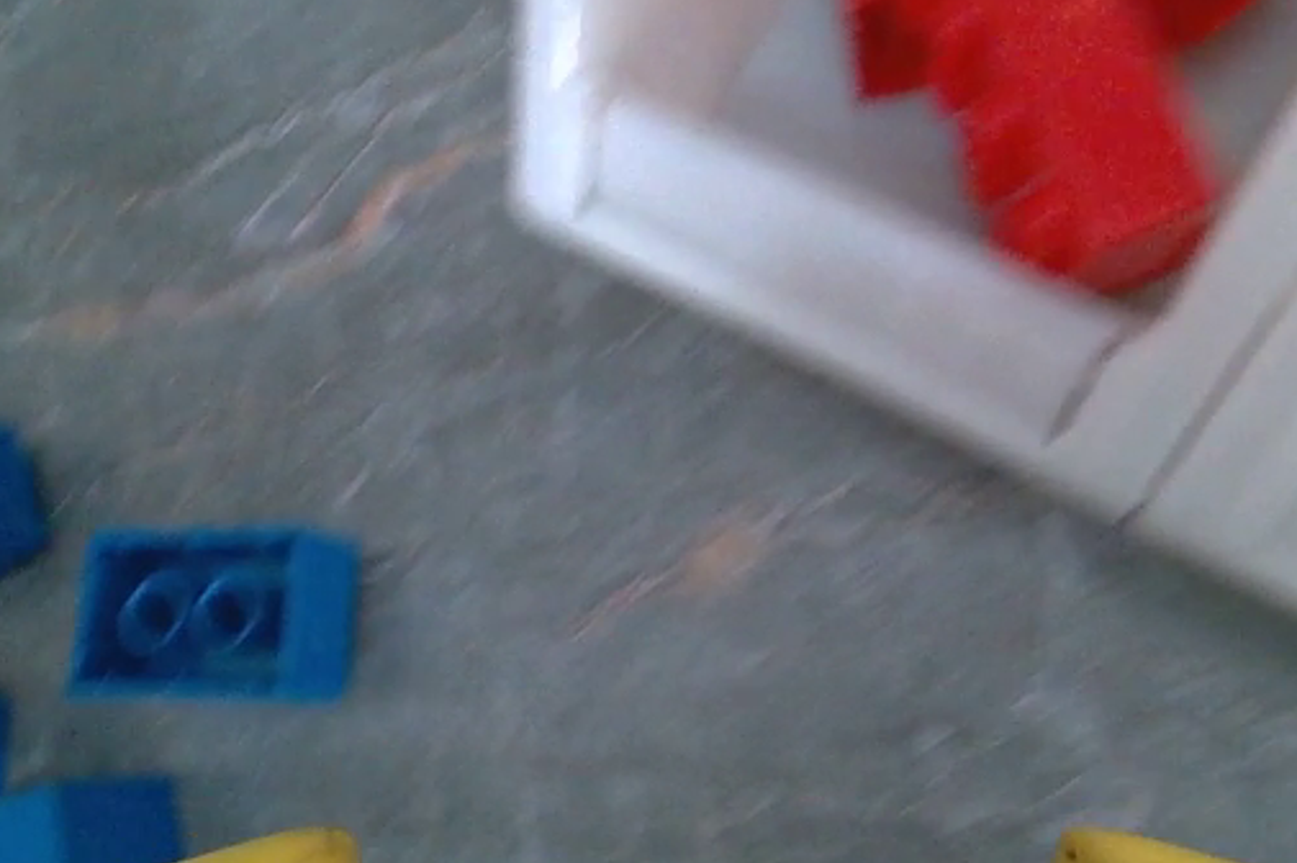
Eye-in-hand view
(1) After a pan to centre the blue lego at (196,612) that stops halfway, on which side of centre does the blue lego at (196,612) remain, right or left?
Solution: left
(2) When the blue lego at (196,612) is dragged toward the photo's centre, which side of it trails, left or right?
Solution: left
